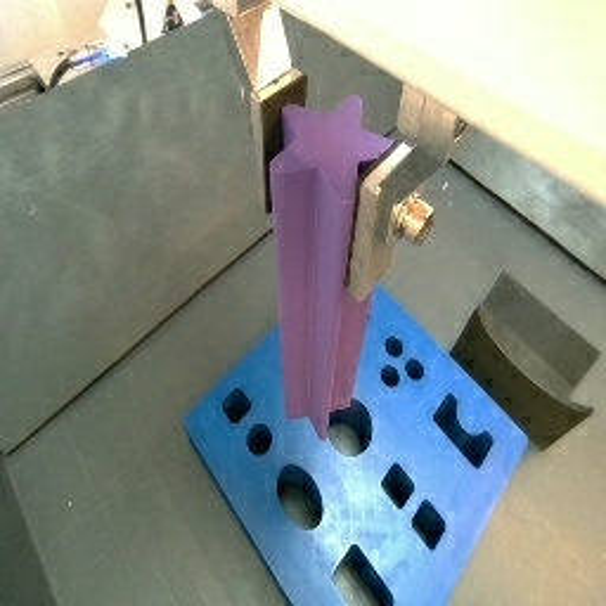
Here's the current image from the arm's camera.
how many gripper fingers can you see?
two fingers
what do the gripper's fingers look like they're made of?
they look like they're made of metal.
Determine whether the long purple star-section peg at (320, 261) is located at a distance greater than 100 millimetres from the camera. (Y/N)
Y.
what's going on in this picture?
a gripper is holding a long purple star-shaped peg above a blue board with variously shaped holes, with a dark curved block sitting nearby on a grey surface.
